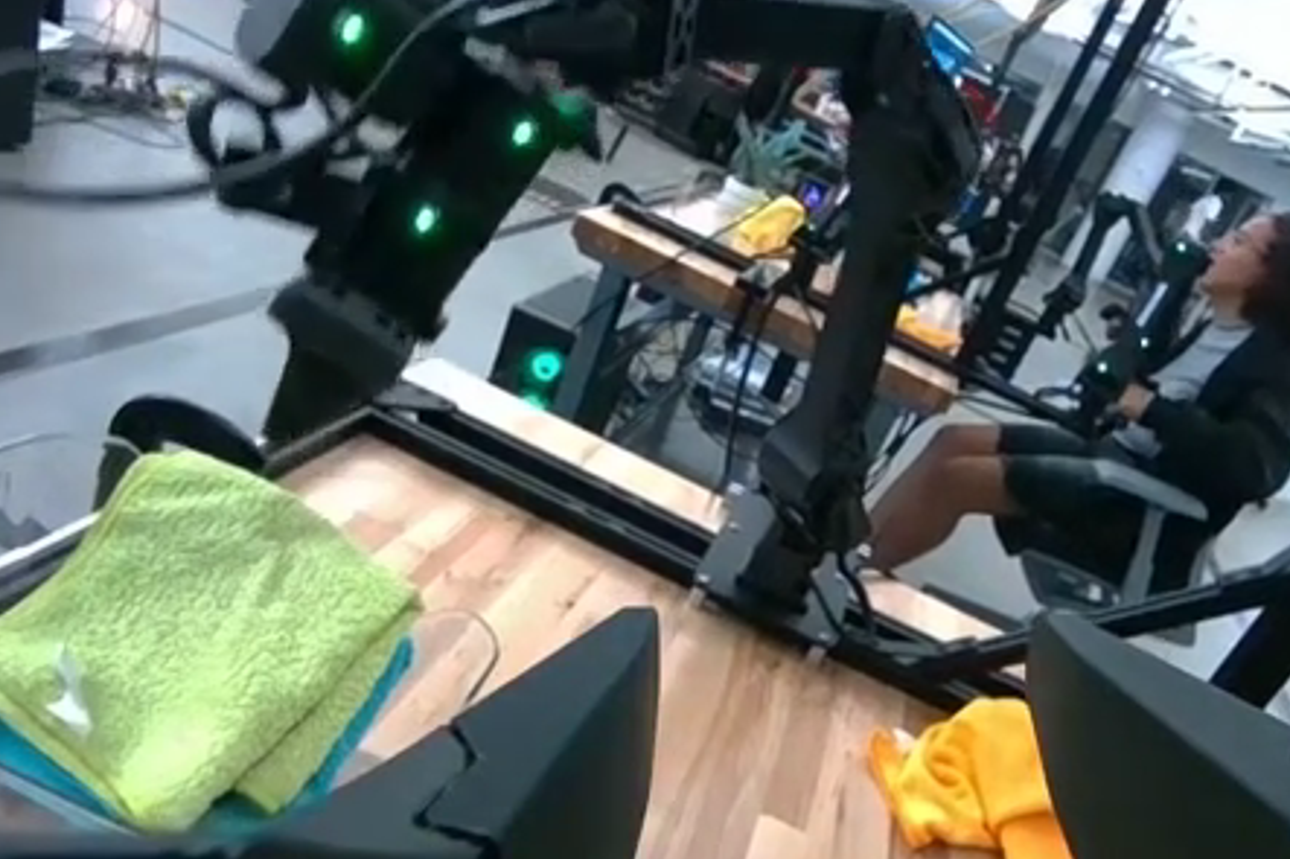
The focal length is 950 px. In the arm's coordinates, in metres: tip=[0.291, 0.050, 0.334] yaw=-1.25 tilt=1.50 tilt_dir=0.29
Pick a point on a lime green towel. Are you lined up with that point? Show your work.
Lime green towel: pixel (181, 665)
Going straight down, the gripper lands: below the image
Error right in the image ≈ -0.194 m
Error up in the image ≈ 0.276 m
Image right, in the arm's axes = (cos(yaw), sin(yaw)) = (cos(-1.25), sin(-1.25)) = (0.315, -0.949)
Image up, in the arm's axes = (-sin(yaw), cos(yaw)) = (0.949, 0.315)
Move = error right * image right + error up * image up = -0.194 * (0.315, -0.949) + 0.276 * (0.949, 0.315) = (0.201, 0.271) m
Goal = tip + move = (0.291, 0.050) + (0.201, 0.271) = (0.492, 0.321) m
Distance to move = sqrt(0.201^2 + 0.271^2) = 0.337 m
Lined up (within 0.02 m)? 0.337 >= 0.02, so no
